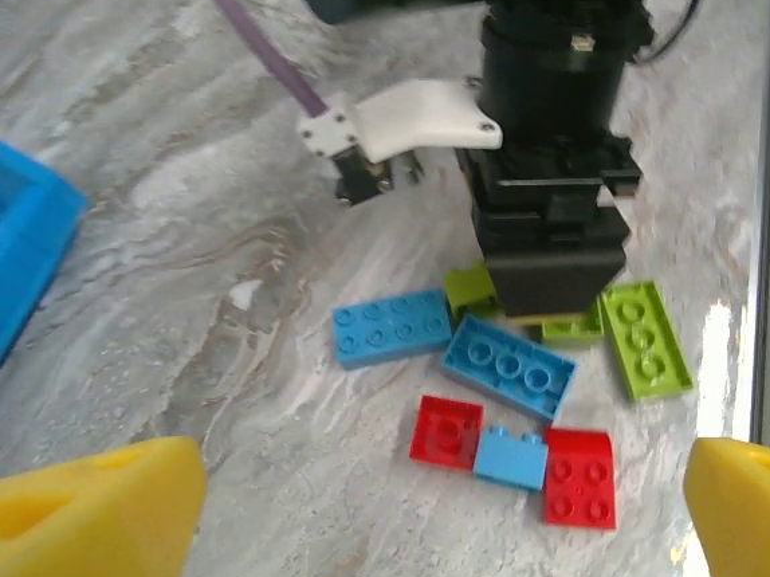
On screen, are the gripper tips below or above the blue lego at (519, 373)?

below

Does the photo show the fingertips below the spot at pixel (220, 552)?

no

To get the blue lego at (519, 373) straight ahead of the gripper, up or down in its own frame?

down

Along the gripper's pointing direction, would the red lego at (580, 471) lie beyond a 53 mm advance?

yes

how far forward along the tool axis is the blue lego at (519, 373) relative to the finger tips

0.159 m

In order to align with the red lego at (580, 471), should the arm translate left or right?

right

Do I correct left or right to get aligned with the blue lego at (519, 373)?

right

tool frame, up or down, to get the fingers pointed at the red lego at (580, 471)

down

